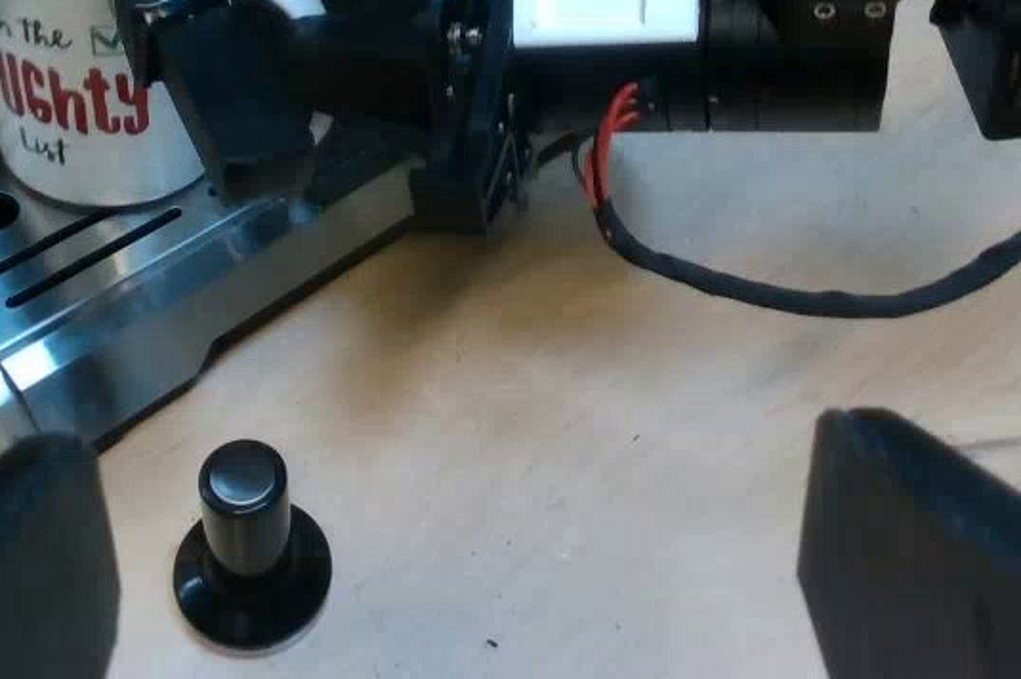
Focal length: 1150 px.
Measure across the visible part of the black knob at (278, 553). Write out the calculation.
True size ≈ 4.7 cm
Edge pixels: (189, 529), (331, 568)
Size in pixels = √((331 − 189)² + (568 − 529)²) = 147 px
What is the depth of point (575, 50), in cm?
31.5
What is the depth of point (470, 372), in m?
0.431
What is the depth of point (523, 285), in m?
0.460
